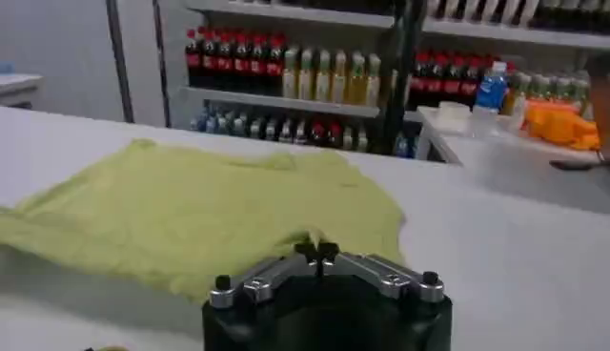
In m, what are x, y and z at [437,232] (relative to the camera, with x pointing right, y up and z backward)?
(0.185, -0.073, -0.454)

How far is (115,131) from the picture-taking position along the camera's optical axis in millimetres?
683

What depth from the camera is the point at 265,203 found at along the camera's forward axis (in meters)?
0.481

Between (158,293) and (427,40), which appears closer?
(158,293)

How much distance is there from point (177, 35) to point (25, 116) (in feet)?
4.321

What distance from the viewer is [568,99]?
128.3 cm

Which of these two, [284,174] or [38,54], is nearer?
[284,174]

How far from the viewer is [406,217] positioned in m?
0.481

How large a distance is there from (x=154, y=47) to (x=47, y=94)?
0.897 meters

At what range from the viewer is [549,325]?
1.049 feet

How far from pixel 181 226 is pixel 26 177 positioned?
29.1cm

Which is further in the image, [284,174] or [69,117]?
[69,117]

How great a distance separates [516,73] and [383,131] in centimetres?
60.1

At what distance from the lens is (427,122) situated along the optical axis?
1022 mm

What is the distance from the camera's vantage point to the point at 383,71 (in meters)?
1.300

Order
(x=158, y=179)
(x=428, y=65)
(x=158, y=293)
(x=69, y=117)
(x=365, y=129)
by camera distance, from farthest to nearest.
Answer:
(x=365, y=129) → (x=428, y=65) → (x=69, y=117) → (x=158, y=179) → (x=158, y=293)

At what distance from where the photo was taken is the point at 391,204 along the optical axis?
19.75 inches

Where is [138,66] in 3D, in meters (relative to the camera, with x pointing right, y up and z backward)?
(-1.058, 0.715, -1.946)

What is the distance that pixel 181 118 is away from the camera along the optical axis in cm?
175.9

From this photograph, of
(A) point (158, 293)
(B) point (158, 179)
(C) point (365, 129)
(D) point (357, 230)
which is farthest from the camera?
(C) point (365, 129)

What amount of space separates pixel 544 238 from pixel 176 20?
200.3cm

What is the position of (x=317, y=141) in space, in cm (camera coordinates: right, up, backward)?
(4.1, 18.0, -143.0)

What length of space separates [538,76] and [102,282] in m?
1.587
